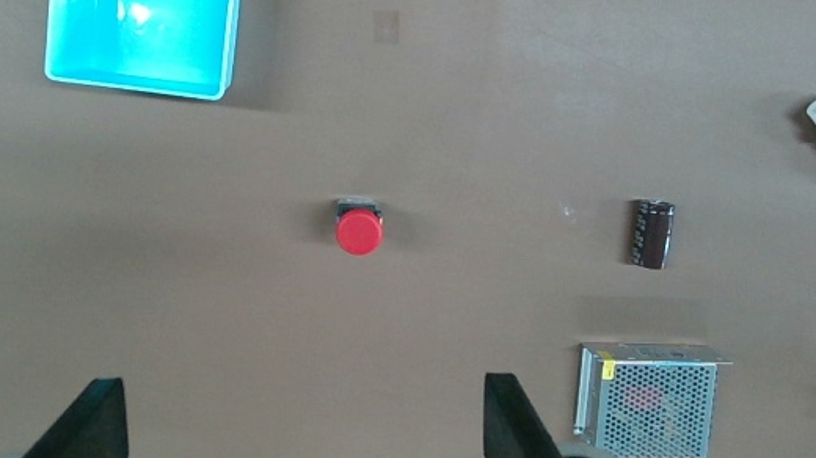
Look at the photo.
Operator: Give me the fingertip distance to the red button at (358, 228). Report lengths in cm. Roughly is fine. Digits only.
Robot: 35
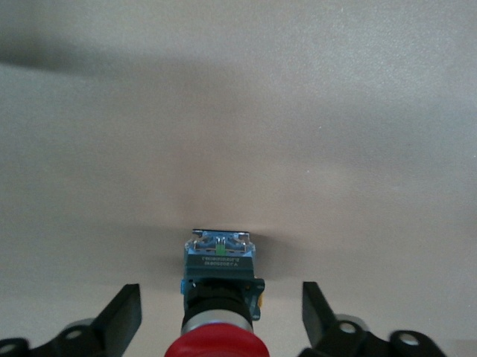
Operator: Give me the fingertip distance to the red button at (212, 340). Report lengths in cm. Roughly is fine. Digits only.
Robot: 5
